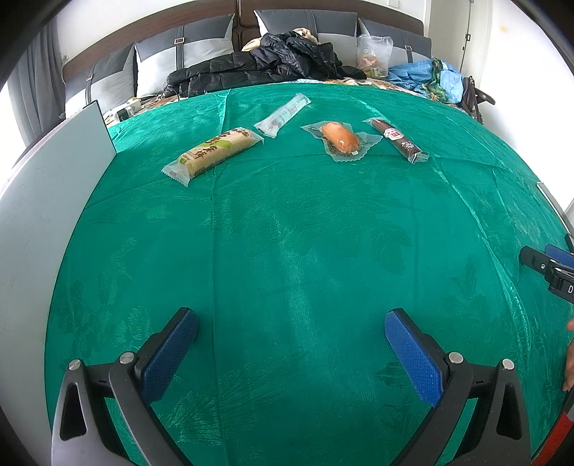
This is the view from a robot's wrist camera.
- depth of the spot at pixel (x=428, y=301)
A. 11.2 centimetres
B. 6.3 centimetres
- A. 11.2 centimetres
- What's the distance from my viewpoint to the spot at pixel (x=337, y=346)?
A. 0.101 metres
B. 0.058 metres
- A. 0.101 metres
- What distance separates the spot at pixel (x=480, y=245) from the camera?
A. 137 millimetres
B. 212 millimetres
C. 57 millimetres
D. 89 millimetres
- A. 137 millimetres
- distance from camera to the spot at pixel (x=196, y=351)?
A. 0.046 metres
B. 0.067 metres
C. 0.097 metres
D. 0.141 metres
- C. 0.097 metres
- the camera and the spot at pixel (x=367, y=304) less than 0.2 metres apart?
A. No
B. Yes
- B. Yes
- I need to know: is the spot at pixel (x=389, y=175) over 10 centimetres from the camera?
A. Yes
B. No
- A. Yes
